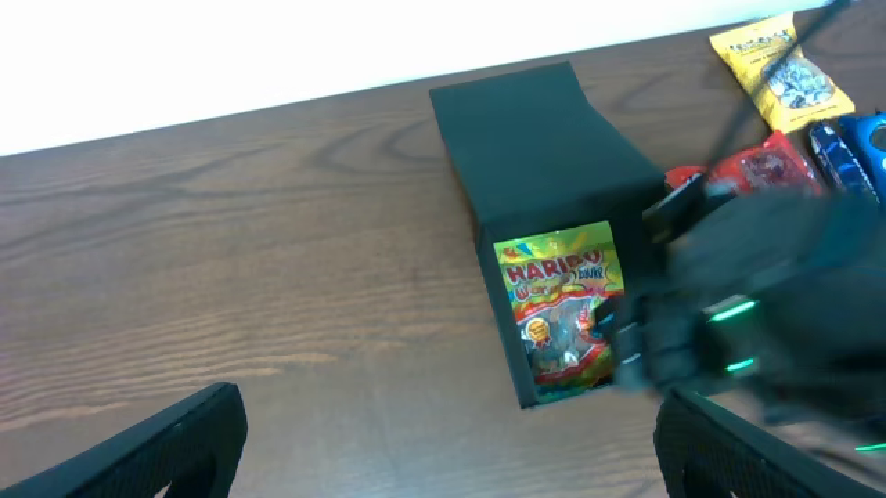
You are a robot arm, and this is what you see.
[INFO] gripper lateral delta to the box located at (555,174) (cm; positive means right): +11.7
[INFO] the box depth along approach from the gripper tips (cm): 40.1
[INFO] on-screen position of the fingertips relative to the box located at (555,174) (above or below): below
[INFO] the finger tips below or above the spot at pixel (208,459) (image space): above
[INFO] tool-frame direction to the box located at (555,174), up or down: down
